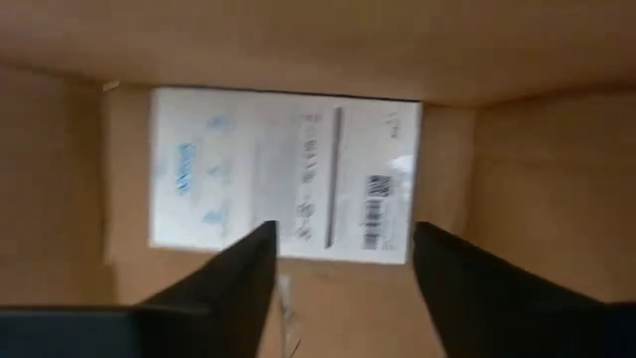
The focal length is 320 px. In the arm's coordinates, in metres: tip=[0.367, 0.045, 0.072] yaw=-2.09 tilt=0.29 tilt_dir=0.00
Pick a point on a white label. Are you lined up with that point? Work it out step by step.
White label: pixel (283, 179)
Spot straight below the gripper: (354, 199)
Gap right in the picture ≈ -0.040 m
Gap up in the picture ≈ 0.010 m
Picture right, in the arm's axes = (cos(yaw), sin(yaw)) = (cos(-2.09), sin(-2.09)) = (-0.496, -0.868)
Picture up, in the arm's axes = (-sin(yaw), cos(yaw)) = (0.868, -0.496)
Move = gap right · picture right + gap up · picture up = -0.040 · (-0.496, -0.868) + 0.010 · (0.868, -0.496) = (0.029, 0.030) m
Target = tip + move = (0.367, 0.045) + (0.029, 0.030) = (0.396, 0.075) m
Distance to move = √(0.029² + 0.030²) = 0.042 m
Lined up (within 0.02 m)? 0.042 ≥ 0.02, so no
